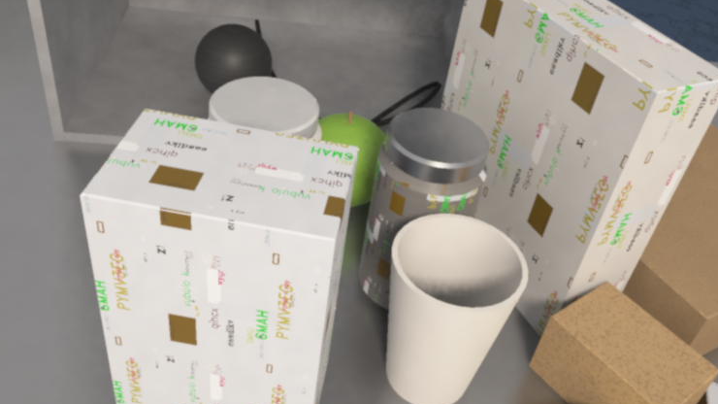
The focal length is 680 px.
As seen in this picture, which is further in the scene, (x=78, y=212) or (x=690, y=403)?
(x=78, y=212)

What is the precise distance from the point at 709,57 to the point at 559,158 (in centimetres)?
250.4

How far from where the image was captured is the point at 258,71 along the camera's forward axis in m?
0.59

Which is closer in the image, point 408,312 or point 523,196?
point 408,312

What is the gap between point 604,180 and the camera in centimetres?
37.6

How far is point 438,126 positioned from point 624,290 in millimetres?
186

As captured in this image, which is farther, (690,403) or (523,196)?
(523,196)

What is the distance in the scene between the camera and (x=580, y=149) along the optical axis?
387 mm

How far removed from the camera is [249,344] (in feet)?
1.04

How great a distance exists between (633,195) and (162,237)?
259 millimetres

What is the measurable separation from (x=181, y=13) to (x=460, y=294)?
49.1 centimetres

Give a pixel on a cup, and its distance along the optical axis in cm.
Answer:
[438, 329], 35.0 cm

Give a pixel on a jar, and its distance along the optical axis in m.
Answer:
(419, 184), 0.389 m

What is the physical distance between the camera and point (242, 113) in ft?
1.35

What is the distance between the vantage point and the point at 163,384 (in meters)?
0.34

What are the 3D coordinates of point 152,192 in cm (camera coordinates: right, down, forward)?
(-8.3, -0.4, 27.7)

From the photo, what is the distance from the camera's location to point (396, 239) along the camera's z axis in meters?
0.37

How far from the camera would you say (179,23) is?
724mm

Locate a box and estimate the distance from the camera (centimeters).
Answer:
[621,363], 38.5 centimeters

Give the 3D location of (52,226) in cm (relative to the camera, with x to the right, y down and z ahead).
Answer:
(-21.5, 1.7, 48.6)
